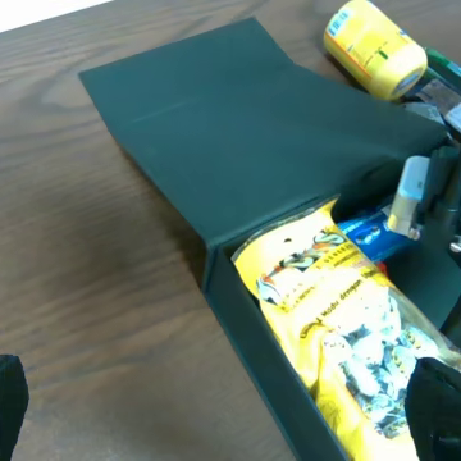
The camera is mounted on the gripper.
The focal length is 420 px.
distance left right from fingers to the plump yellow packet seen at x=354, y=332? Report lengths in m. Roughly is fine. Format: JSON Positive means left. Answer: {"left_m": -0.08}
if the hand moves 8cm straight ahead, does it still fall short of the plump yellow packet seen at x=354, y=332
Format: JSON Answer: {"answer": true}
